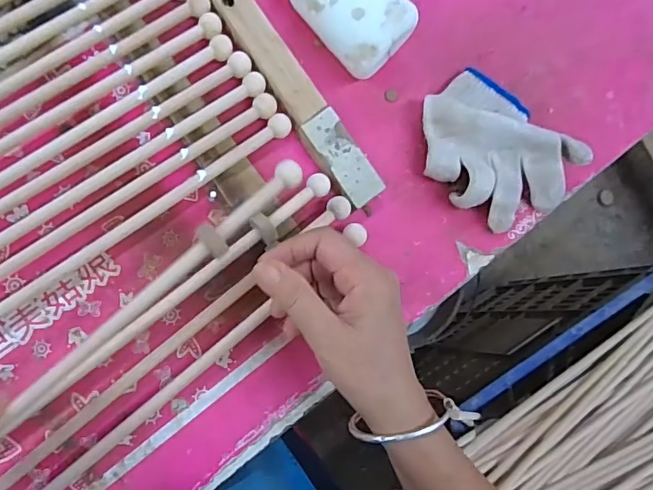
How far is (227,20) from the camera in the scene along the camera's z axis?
0.411 meters

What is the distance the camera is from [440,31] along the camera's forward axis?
0.481m

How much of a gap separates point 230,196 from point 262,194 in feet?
0.215

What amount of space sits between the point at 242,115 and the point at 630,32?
0.378m

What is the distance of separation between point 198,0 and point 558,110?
329 millimetres

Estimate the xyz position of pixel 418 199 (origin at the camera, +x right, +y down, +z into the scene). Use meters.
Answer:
(0.074, -0.036, 0.452)

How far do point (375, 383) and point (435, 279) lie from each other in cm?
16.3

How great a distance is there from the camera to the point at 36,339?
344 mm

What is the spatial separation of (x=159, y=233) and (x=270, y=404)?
163 millimetres

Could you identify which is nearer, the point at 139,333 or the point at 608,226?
the point at 139,333

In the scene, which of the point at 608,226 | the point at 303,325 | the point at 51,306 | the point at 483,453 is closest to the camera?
the point at 303,325

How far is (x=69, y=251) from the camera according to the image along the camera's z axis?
0.361 metres

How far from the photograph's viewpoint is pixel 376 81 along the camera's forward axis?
0.456 meters

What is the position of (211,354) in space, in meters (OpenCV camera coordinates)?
(-0.093, 0.088, 0.381)

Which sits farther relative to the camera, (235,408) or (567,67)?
(567,67)

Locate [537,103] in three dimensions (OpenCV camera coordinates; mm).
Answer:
(182, -123, 498)

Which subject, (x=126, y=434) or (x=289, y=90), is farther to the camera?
(x=289, y=90)

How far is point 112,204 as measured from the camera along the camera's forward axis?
1.229 feet

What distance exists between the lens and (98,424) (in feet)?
1.138

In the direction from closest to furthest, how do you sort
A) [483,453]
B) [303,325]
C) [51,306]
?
[303,325]
[51,306]
[483,453]

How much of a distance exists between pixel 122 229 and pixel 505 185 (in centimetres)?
31.7

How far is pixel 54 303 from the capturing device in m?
0.352

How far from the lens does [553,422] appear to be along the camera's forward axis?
717 mm
